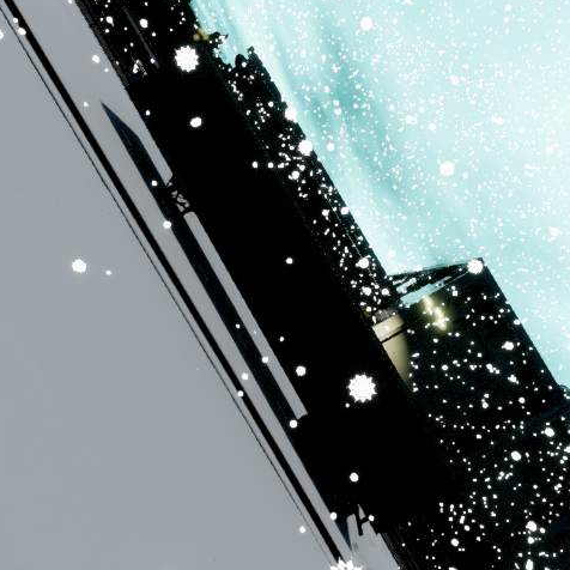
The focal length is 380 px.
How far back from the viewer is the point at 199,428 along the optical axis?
22.5 feet

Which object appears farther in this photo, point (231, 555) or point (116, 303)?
point (116, 303)

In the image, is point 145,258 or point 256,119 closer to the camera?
point 145,258

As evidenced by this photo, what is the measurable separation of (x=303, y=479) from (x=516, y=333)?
2591 cm

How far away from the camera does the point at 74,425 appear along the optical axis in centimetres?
416

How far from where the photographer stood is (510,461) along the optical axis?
3024 centimetres

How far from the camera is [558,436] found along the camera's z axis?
98.6 feet

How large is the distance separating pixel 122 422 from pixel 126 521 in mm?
1202

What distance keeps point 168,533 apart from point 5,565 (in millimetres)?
2115

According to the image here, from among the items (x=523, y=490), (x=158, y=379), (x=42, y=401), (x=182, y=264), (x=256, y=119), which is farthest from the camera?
(x=256, y=119)

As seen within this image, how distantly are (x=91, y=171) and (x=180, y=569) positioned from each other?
796 cm

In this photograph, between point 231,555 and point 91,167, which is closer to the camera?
point 231,555

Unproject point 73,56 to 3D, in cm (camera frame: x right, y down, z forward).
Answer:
(-655, -708, 1198)

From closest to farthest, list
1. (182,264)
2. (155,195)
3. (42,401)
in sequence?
(42,401)
(182,264)
(155,195)

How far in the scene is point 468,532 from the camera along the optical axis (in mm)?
30390

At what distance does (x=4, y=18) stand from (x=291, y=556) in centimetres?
1332

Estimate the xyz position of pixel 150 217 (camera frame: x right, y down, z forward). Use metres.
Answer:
(-3.57, -1.80, 10.23)

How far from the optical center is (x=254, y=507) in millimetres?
7211

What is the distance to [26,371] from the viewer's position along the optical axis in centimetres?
396

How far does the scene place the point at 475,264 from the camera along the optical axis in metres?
3.84

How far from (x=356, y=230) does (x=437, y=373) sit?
16.6m

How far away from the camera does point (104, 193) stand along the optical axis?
885cm

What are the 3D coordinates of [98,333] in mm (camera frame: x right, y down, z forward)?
(-2660, 691, 5535)
